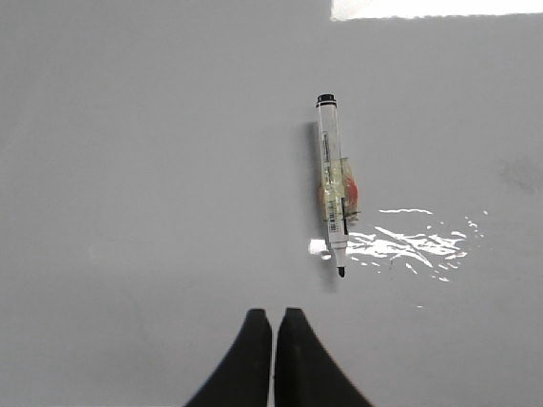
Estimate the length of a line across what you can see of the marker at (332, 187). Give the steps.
Physical size ≈ 13.7 cm
Endpoints: (326, 94), (339, 275)
Size in pixels = sqrt((339 - 326)^2 + (275 - 94)^2) = 181 px
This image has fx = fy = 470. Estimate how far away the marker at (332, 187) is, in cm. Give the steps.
Distance = focal length * physical size / size in pixels = 470 * 13.7 / 181 = 35.6 cm
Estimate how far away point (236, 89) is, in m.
0.384
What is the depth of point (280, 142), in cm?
37.8
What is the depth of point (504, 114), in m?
0.378
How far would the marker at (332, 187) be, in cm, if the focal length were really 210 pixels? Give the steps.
Distance = focal length * physical size / size in pixels = 210 * 13.7 / 181 = 15.9 cm
